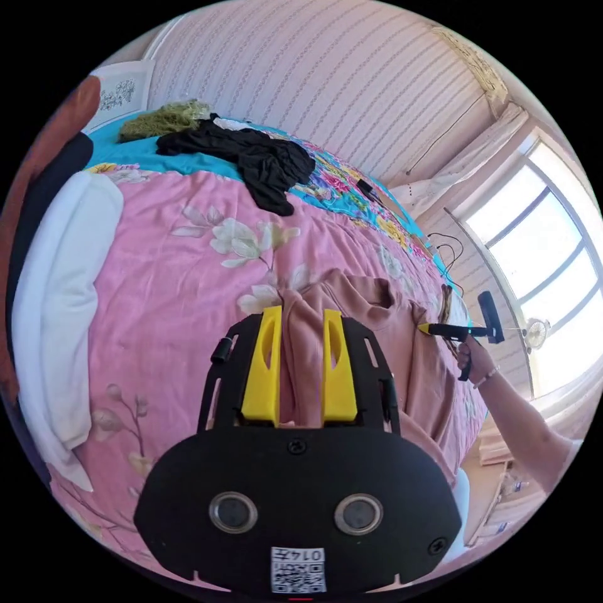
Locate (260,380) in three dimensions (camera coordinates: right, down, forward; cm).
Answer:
(-1.9, 3.2, 7.2)

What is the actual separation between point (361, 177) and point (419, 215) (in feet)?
3.527

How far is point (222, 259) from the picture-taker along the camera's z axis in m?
0.245

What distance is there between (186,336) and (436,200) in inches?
94.22

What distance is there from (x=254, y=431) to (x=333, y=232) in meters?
0.455

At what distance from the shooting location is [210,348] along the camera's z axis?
186mm

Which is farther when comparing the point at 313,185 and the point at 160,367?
the point at 313,185

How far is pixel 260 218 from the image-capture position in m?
0.330

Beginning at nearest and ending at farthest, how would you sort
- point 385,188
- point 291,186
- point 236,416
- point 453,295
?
point 236,416, point 291,186, point 453,295, point 385,188

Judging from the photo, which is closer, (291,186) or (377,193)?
(291,186)

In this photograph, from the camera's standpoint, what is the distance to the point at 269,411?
2.40 inches

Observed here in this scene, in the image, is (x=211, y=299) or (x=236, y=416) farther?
(x=211, y=299)

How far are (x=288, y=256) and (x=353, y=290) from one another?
138mm

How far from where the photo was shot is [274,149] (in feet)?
1.591

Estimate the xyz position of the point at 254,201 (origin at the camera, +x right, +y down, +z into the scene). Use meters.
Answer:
(-0.115, -0.246, 0.356)

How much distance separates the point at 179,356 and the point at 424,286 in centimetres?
77.7

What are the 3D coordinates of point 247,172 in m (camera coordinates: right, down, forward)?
(-0.154, -0.367, 0.382)

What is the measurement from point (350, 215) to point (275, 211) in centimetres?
37.1

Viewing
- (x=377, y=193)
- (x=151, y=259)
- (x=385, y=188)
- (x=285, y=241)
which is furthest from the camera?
(x=385, y=188)

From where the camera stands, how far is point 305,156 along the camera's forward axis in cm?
59.5

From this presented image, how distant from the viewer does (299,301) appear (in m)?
0.239

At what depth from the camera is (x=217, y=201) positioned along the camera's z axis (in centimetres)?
29.1

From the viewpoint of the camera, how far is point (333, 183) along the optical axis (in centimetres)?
70.9
